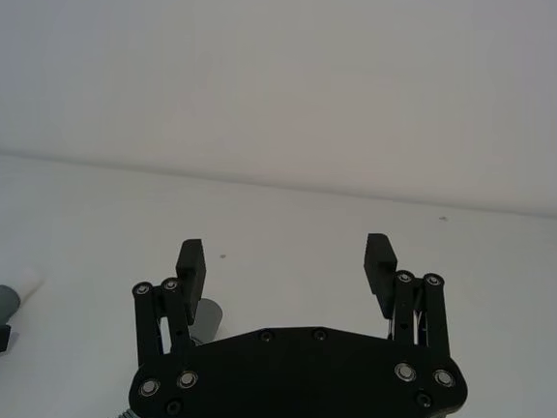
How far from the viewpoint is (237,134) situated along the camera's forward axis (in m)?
0.462

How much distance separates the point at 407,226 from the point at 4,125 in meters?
0.575

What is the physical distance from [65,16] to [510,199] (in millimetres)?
553

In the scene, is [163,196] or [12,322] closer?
[12,322]

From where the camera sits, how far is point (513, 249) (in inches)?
15.44

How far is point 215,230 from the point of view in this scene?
15.97 inches

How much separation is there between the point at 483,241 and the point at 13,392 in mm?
431

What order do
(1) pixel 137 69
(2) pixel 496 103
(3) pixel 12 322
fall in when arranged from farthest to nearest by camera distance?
(1) pixel 137 69
(2) pixel 496 103
(3) pixel 12 322

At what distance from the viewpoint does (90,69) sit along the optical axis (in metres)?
0.458

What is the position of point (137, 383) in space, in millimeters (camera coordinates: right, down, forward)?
(-39, 48, 105)

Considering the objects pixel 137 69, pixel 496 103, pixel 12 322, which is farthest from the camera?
pixel 137 69

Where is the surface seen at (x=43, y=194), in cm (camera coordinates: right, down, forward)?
(-28.9, -1.8, 45.6)

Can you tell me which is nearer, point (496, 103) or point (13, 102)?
point (496, 103)

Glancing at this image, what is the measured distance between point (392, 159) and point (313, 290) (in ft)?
0.618

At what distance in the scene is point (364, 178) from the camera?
458 mm

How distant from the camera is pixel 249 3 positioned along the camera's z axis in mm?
372

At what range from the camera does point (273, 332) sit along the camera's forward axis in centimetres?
11.7

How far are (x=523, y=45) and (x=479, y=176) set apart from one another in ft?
0.457

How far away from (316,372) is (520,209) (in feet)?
1.414

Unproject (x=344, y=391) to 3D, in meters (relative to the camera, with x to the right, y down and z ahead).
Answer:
(0.017, 0.048, 0.100)

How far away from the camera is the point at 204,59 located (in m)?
0.417

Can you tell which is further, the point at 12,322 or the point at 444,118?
the point at 444,118

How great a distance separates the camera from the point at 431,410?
3.77 inches
